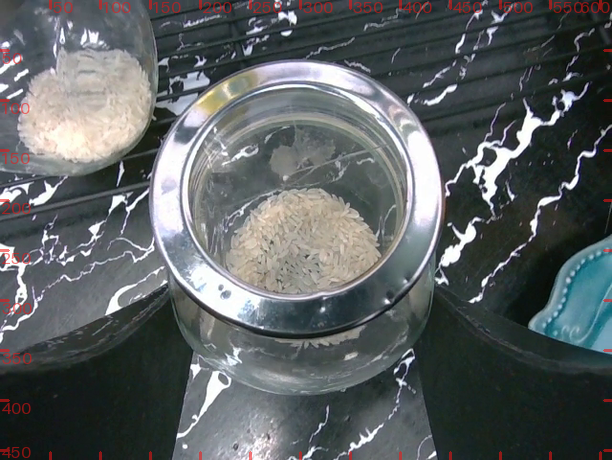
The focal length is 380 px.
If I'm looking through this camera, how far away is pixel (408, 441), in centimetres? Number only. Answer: 19.0
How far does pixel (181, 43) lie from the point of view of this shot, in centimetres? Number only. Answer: 23.0
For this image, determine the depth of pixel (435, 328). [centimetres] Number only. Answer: 11.5
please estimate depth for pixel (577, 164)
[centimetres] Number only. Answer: 21.9
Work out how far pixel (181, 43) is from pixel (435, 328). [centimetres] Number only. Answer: 22.1
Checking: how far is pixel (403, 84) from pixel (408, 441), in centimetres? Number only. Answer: 20.1
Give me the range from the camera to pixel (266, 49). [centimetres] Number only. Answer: 23.0
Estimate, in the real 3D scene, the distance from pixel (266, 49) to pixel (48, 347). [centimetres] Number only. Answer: 20.7
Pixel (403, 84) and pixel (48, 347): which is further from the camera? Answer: pixel (403, 84)
